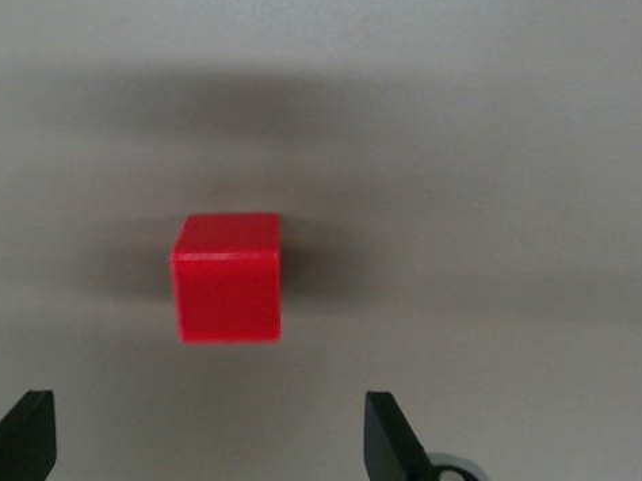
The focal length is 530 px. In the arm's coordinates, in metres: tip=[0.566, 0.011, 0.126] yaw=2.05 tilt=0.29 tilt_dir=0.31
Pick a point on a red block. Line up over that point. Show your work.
Red block: at (226, 254)
Where the gripper would land: (229, 280)
Error right in the picture ≈ -0.001 m
Error up in the picture ≈ 0.012 m
Picture right, in the arm's axes = (cos(yaw), sin(yaw)) = (cos(2.05), sin(2.05)) = (-0.461, 0.887)
Picture up, in the arm's axes = (-sin(yaw), cos(yaw)) = (-0.887, -0.461)
Move = error right × picture right + error up × picture up = -0.001 × (-0.461, 0.887) + 0.012 × (-0.887, -0.461) = (-0.010, -0.006) m
New position = tip + move = (0.566, 0.011) + (-0.010, -0.006) = (0.556, 0.005) m
Length of the move = √((-0.010)² + (-0.006)²) = 0.012 m
Lined up before the move (within 0.02 m)? 0.012 < 0.02, so yes
